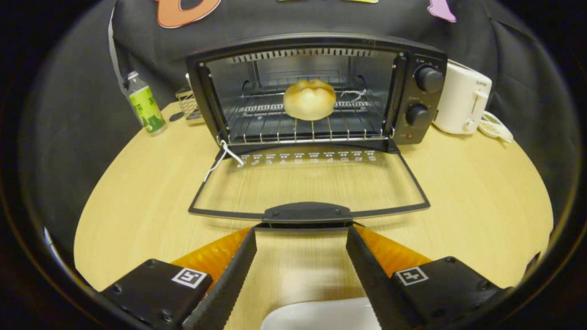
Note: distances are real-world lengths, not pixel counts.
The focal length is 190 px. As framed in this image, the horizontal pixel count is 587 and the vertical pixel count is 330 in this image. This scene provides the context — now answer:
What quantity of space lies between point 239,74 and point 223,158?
164mm

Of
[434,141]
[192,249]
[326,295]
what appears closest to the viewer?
[326,295]

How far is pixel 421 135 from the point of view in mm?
230

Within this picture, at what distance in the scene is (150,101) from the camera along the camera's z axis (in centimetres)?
31.3

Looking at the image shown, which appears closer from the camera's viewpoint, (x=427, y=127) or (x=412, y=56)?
(x=412, y=56)

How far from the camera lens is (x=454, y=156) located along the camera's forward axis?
23.0cm

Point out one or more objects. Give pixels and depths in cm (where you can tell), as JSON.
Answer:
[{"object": "table", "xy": [477, 200]}, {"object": "toaster oven door", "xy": [308, 186], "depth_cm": 23.1}]

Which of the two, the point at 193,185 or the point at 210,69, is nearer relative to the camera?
the point at 210,69

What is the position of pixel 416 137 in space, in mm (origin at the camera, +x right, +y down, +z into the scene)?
(184, -45, 234)

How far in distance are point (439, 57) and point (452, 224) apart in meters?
0.234

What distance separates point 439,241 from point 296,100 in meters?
0.259

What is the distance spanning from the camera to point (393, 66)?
168 millimetres

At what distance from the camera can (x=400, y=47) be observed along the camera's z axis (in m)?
0.135

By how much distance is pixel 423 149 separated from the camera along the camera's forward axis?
25.6 centimetres

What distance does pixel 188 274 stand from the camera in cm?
6.4

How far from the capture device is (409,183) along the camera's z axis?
0.695 feet

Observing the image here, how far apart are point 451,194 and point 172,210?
0.380 meters

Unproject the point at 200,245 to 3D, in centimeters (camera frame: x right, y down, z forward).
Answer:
(-10.5, 10.5, 17.2)
